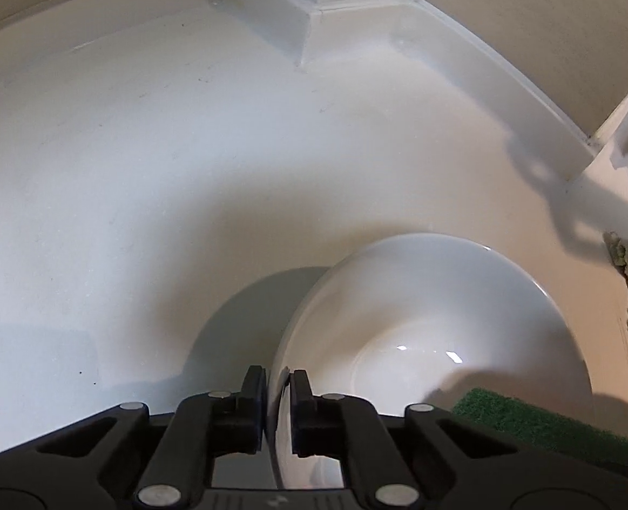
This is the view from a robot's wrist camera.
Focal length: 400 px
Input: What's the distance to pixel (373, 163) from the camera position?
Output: Roughly 0.275 m.
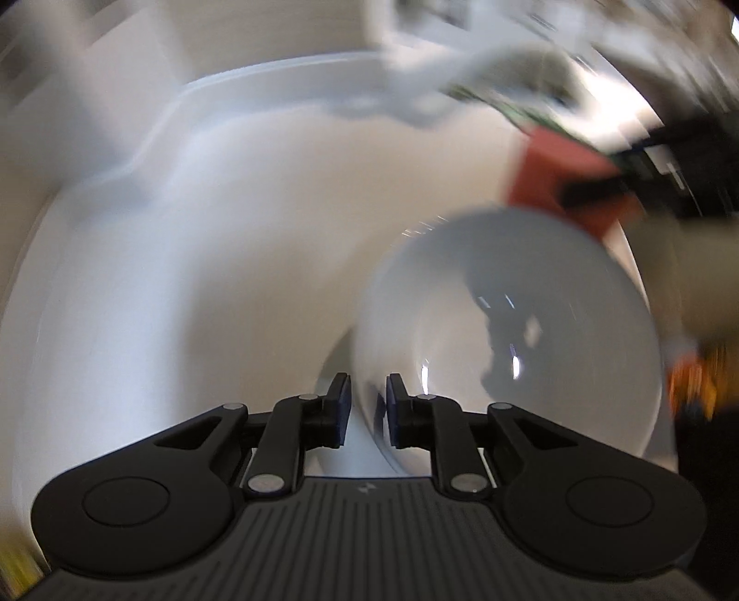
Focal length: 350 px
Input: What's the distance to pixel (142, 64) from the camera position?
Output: Roughly 0.206 m.
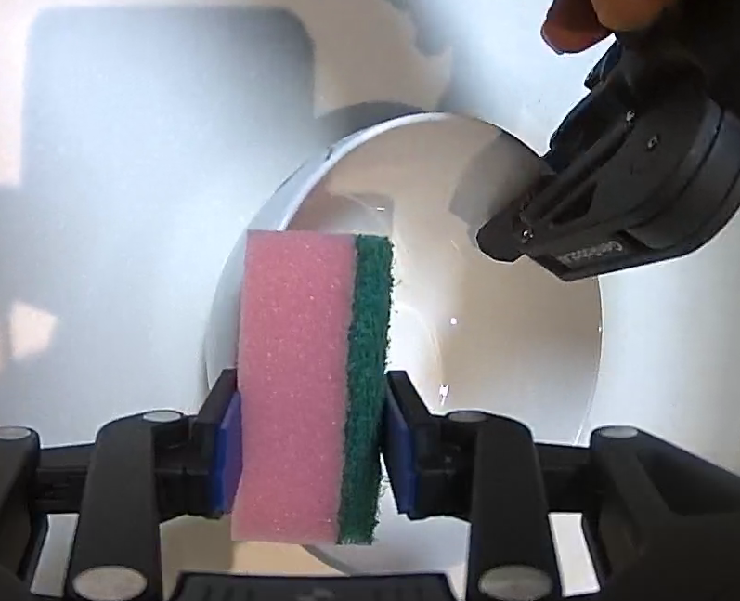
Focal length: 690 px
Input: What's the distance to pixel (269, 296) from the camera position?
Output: Roughly 0.127 m.
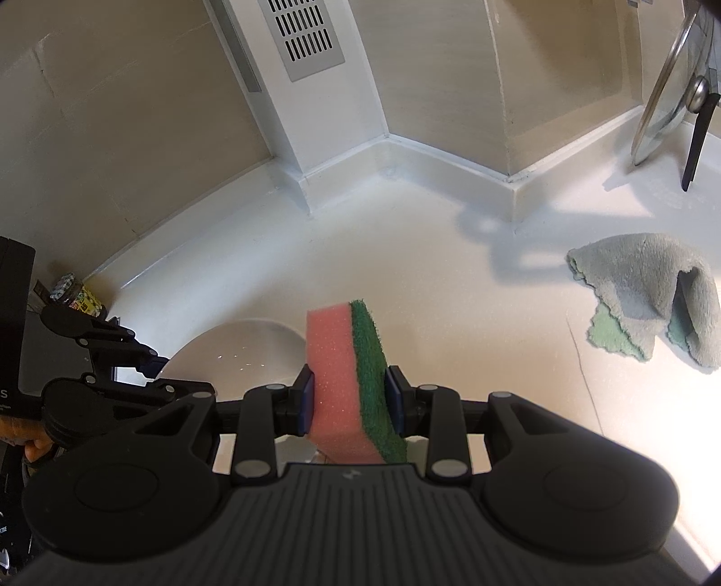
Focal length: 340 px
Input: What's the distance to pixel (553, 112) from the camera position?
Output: Roughly 0.262 m.
